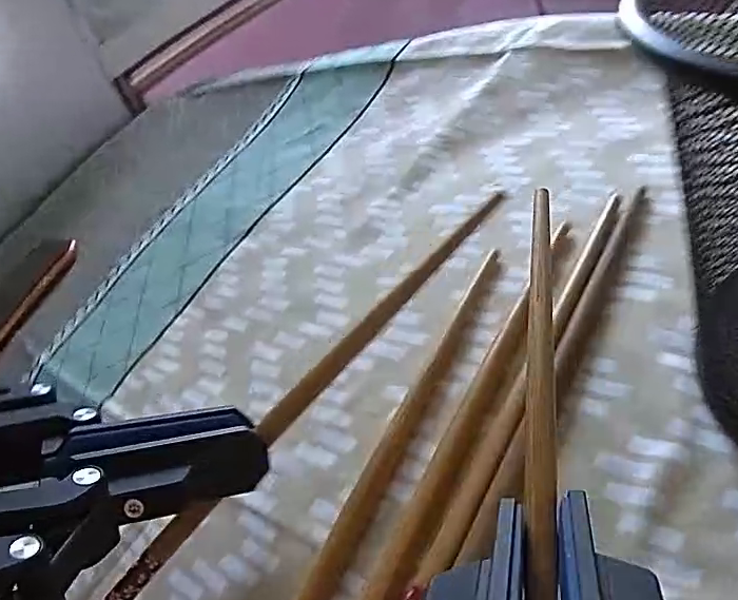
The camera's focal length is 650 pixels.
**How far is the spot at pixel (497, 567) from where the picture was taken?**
9 centimeters, roughly.

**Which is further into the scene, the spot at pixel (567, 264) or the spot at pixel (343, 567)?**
the spot at pixel (567, 264)

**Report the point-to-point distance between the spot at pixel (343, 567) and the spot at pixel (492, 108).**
Around 22 centimeters, point to point.

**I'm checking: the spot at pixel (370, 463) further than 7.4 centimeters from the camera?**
Yes

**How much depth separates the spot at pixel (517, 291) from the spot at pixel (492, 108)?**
That's about 9 centimeters.

